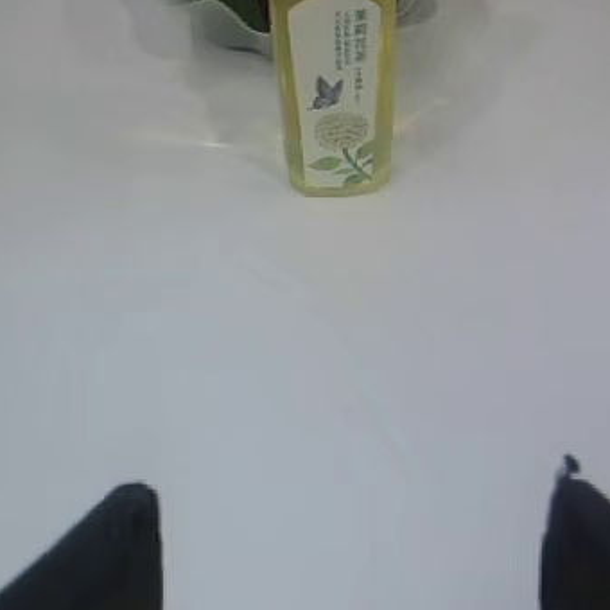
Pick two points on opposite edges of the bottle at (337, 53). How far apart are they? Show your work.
True size ~ 5.9 cm
Edge pixels: (275, 53), (393, 53)
Size in the image = 393 - 275 = 118 px
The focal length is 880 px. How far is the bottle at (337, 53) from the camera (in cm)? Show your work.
Distance = focal length * true size / size in the image = 880 * 5.9 / 118 = 44.0 cm
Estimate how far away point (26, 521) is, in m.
0.38
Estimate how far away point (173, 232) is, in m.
0.49
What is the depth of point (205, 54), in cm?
59.0
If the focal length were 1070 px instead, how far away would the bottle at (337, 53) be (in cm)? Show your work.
Distance = focal length * true size / size in the image = 1070 * 5.9 / 118 = 53.5 cm
